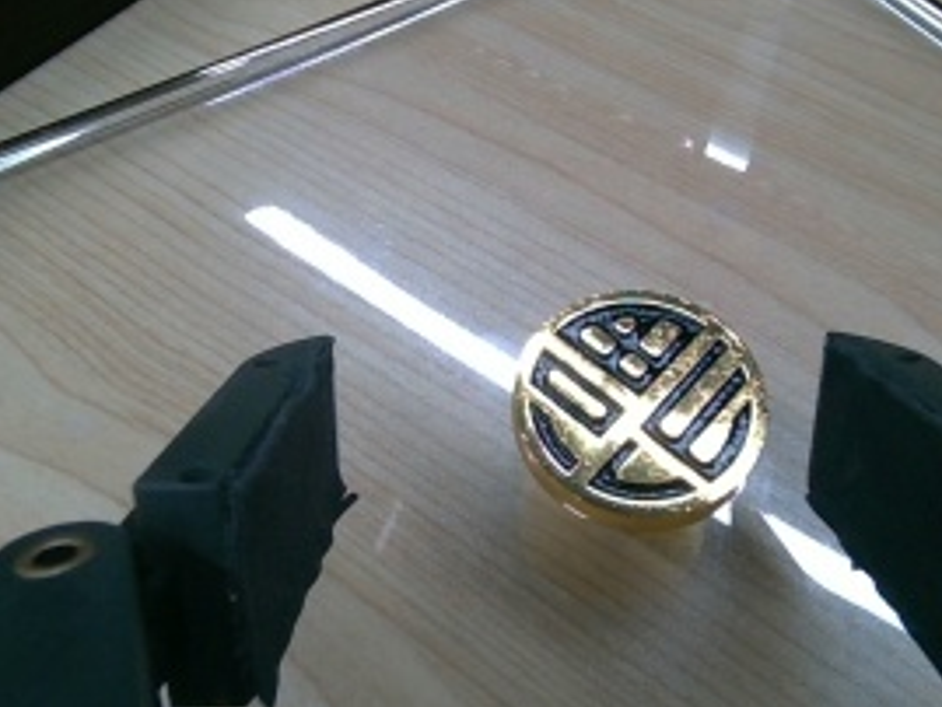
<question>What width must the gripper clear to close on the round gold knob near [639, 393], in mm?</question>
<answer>About 32 mm</answer>
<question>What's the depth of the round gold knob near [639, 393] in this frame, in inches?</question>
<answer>About 3.8 in</answer>
